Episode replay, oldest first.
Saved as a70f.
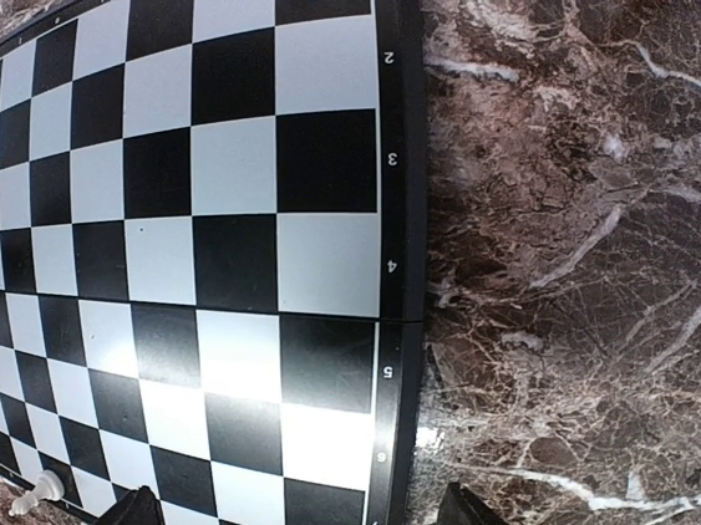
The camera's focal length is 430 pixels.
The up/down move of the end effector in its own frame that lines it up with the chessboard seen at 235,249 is 4.2cm up.
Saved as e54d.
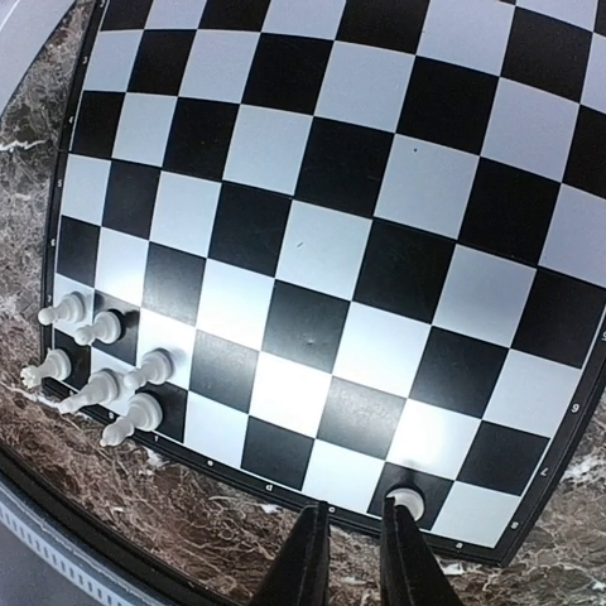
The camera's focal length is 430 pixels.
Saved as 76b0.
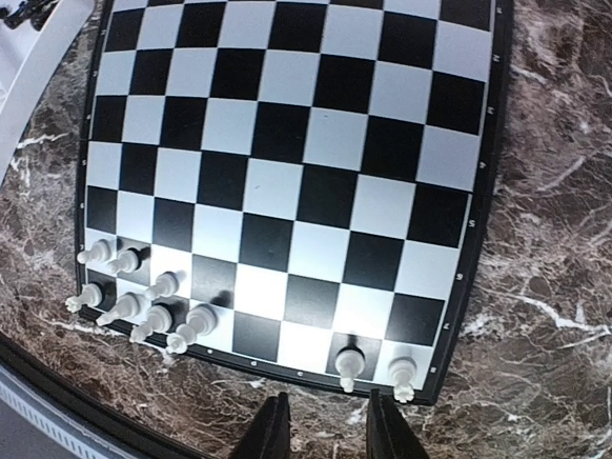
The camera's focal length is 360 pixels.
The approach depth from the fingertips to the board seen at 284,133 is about 13.8cm.
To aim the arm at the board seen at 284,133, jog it 2.5cm to the left and 5.1cm up.
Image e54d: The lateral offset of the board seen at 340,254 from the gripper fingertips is 0.6cm to the left.
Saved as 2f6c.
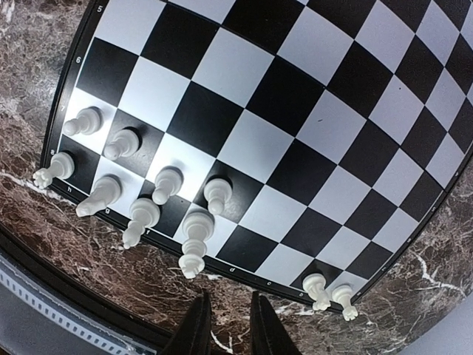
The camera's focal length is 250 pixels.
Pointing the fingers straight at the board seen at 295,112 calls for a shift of 3.4cm to the right and 6.3cm up.
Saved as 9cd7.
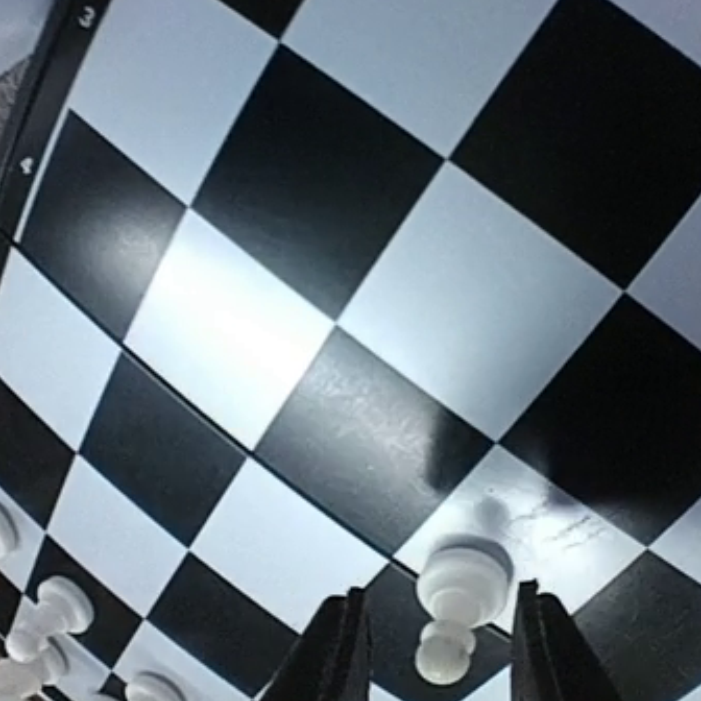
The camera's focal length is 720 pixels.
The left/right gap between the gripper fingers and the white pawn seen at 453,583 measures 0.2cm to the right.
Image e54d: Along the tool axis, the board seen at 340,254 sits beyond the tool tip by 9.1cm.
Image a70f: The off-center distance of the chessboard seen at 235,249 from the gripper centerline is 2.1cm to the left.
